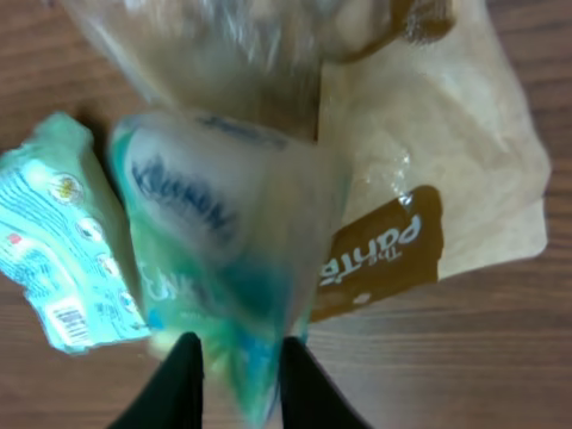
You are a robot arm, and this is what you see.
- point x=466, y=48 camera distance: 12.4 centimetres
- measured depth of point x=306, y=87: 12.3 centimetres
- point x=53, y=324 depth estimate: 18.7 centimetres
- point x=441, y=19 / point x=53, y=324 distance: 21.3 centimetres
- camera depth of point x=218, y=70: 11.9 centimetres
